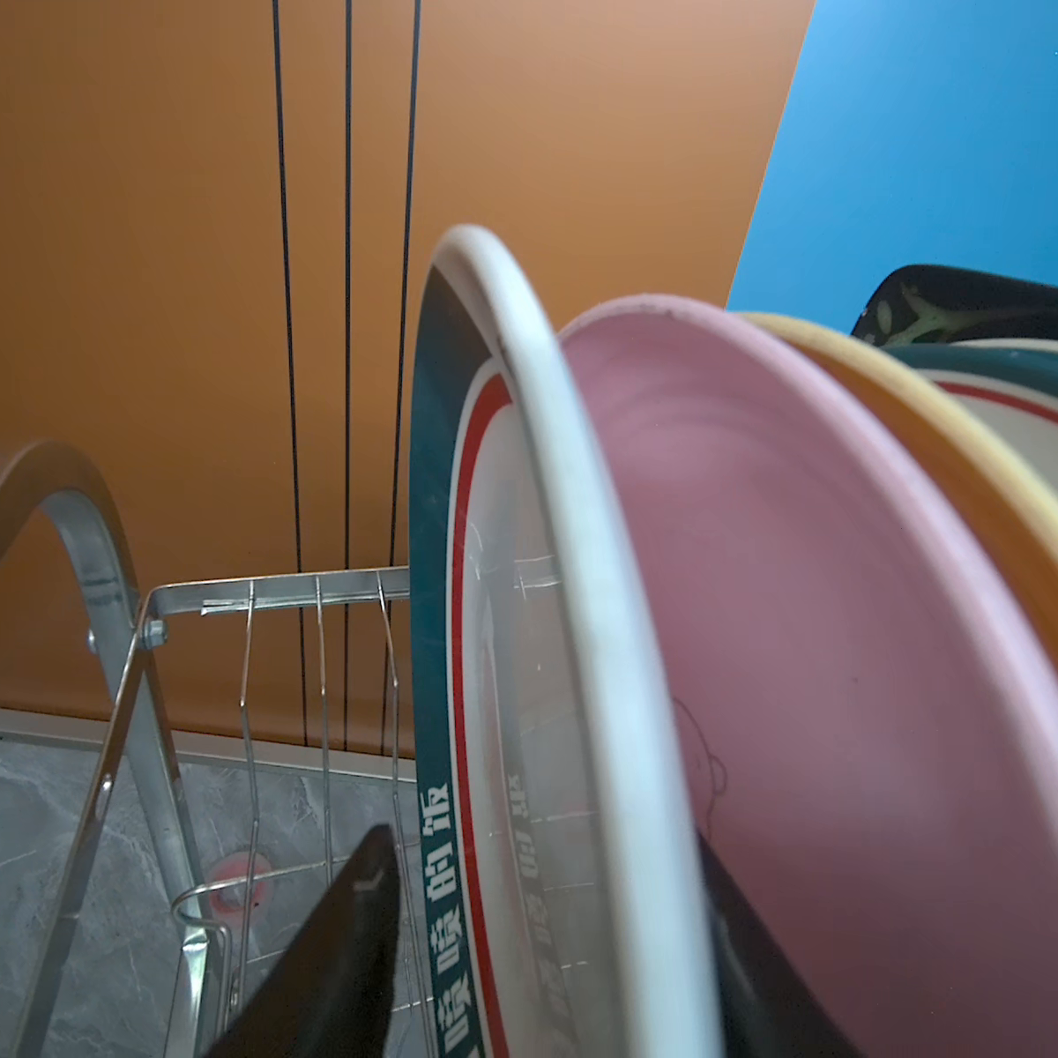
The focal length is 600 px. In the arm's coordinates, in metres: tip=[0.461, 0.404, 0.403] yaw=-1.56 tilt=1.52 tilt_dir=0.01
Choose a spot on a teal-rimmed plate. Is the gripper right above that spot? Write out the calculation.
Teal-rimmed plate: pixel (433, 642)
Going straight down, the gripper lands at: (523, 851)
Error right in the image ≈ -0.027 m
Error up in the image ≈ 0.112 m
Image right, in the arm's axes = (cos(yaw), sin(yaw)) = (cos(-1.56), sin(-1.56)) = (0.011, -1.000)
Image up, in the arm's axes = (-sin(yaw), cos(yaw)) = (1.000, 0.011)
Move = error right · image right + error up · image up = -0.027 · (0.011, -1.000) + 0.112 · (1.000, 0.011) = (0.112, 0.028) m
Target = tip + move = (0.461, 0.404) + (0.112, 0.028) = (0.573, 0.432) m
Length of the move = √(0.112² + 0.028²) = 0.115 m
Lined up (within 0.02 m)? 0.115 ≥ 0.02, so no
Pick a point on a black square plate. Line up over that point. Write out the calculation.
Black square plate: pixel (1032, 307)
Going straight down, the gripper lands at: (523, 851)
Error right in the image ≈ 0.135 m
Error up in the image ≈ 0.115 m
Image right, in the arm's axes = (cos(yaw), sin(yaw)) = (cos(-1.56), sin(-1.56)) = (0.011, -1.000)
Image up, in the arm's axes = (-sin(yaw), cos(yaw)) = (1.000, 0.011)
Move = error right · image right + error up · image up = 0.135 · (0.011, -1.000) + 0.115 · (1.000, 0.011) = (0.116, -0.134) m
Target = tip + move = (0.461, 0.404) + (0.116, -0.134) = (0.577, 0.270) m
Length of the move = √(0.116² + (-0.134)²) = 0.177 m
Lined up to begin with (within 0.02 m)? 0.177 ≥ 0.02, so no
